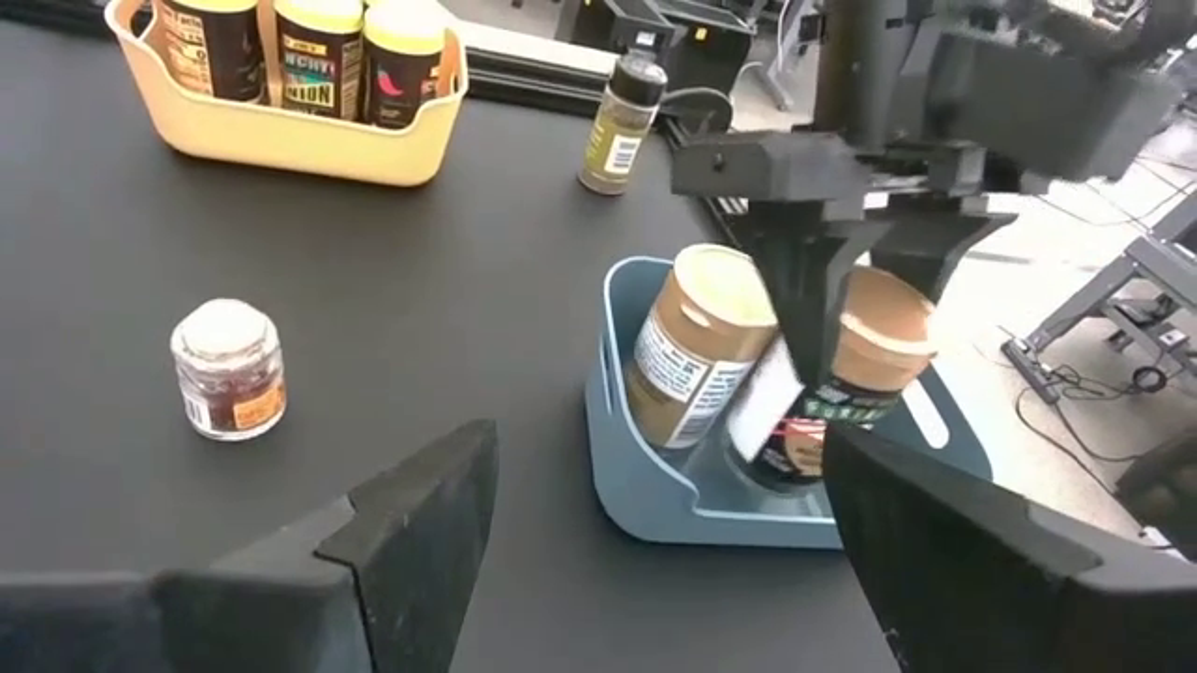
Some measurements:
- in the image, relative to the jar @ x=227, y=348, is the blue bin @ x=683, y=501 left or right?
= right
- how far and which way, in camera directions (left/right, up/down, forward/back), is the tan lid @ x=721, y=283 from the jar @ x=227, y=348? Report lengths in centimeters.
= right: 20.8, up: 3.0, forward: 4.1
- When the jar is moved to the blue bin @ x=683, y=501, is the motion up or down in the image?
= down
